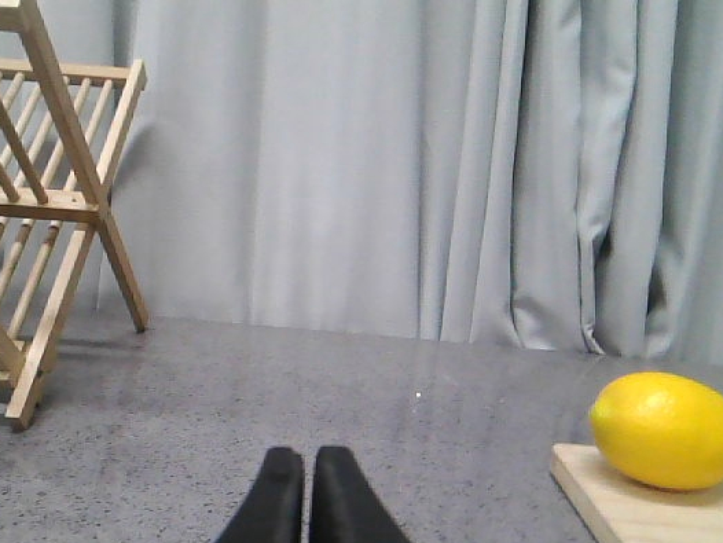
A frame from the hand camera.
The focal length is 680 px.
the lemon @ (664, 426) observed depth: 369 millimetres
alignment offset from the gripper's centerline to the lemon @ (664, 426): 194 millimetres to the right and 120 millimetres down
